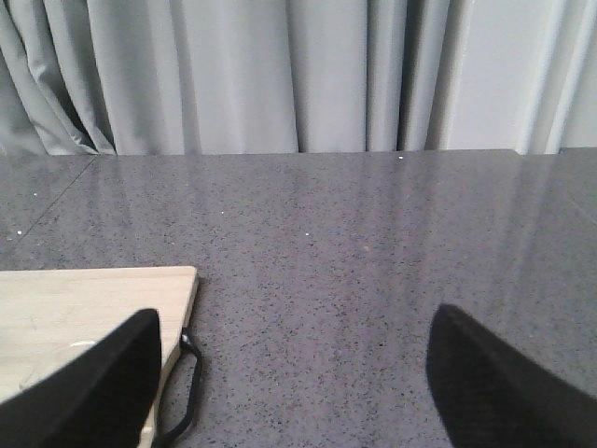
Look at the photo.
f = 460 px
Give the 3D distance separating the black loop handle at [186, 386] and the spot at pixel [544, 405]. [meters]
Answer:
Around 0.317 m, point to point.
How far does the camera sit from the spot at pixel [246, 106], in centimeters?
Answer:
It's about 69.7 cm away.
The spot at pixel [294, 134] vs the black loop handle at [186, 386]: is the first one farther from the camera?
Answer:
Yes.
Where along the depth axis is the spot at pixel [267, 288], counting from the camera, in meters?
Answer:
Looks like 0.445 m.
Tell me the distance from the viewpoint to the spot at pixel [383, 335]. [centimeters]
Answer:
I'd say 39.0 cm.
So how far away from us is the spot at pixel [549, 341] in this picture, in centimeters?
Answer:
Around 38.5 cm.
